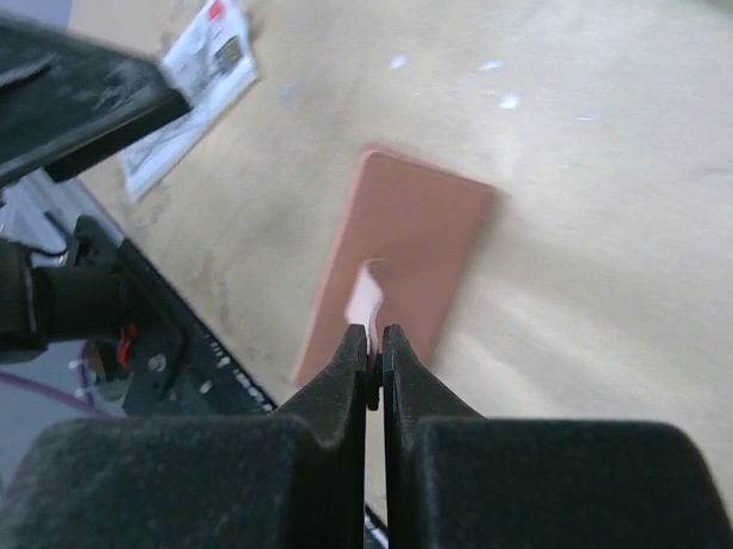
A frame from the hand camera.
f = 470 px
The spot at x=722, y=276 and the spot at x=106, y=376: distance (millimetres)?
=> ~467 mm
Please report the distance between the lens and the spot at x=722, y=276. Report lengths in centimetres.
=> ~17.2 cm
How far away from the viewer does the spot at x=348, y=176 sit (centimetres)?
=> ~27.8 cm
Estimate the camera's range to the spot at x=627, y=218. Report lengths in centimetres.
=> ~19.1 cm
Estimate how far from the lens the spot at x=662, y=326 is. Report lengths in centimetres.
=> ~18.4 cm
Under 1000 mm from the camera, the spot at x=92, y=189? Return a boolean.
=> true
